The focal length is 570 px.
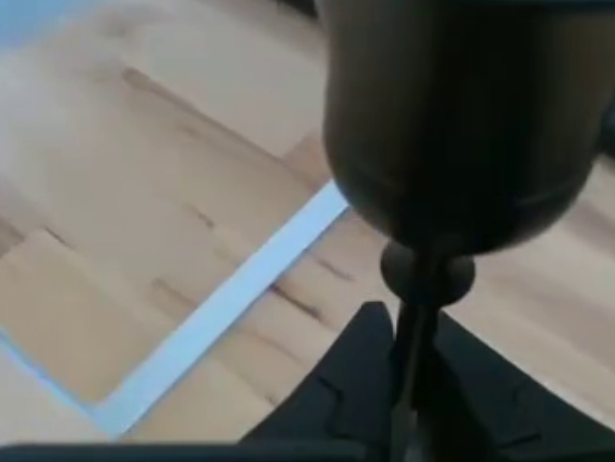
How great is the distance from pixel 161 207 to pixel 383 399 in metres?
0.21

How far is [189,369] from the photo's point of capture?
213mm

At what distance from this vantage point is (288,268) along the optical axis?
0.770 feet

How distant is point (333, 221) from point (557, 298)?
9.6 cm

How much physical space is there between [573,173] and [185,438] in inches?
6.67

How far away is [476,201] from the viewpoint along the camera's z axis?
6.6 centimetres

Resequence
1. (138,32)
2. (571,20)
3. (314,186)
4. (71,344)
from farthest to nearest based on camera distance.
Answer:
(138,32) → (314,186) → (71,344) → (571,20)

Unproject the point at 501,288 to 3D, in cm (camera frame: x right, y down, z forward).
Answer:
(7.7, 2.3, 22.1)

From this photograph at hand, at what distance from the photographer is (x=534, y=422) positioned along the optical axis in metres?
0.06

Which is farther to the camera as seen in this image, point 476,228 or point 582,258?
point 582,258

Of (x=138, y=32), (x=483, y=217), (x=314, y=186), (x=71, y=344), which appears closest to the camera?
(x=483, y=217)

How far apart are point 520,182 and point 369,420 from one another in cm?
3.2

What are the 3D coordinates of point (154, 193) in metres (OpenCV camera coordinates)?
(-0.069, -0.017, 0.265)

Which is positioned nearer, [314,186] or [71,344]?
[71,344]

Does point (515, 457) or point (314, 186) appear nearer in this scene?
point (515, 457)

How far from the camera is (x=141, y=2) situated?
0.35 m

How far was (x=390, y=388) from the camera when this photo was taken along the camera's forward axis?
7.1 centimetres

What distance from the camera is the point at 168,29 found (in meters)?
0.34

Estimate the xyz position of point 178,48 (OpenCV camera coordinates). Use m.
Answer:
(-0.071, -0.102, 0.326)

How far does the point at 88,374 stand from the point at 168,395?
33 millimetres

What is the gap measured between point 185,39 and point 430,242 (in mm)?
294

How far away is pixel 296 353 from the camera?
0.21m

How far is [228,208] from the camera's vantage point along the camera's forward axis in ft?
0.84
